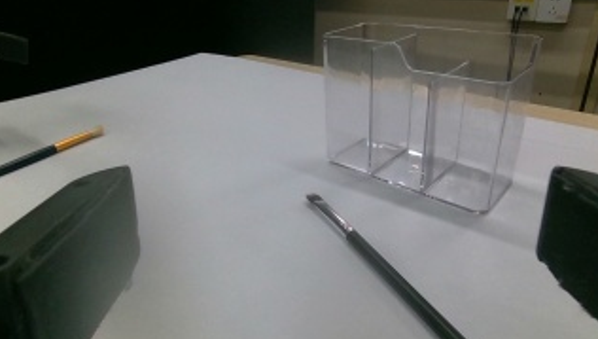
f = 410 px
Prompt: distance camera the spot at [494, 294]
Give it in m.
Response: The depth is 0.201 m.

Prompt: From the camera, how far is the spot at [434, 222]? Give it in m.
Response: The spot at [434, 222] sits about 0.254 m away.

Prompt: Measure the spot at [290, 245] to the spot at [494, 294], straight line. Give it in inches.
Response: It comes to 4.3 in.

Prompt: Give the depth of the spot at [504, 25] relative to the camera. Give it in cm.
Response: Approximately 136.8 cm.

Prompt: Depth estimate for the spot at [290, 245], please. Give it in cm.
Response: 24.4 cm.

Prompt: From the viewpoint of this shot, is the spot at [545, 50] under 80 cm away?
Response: No.

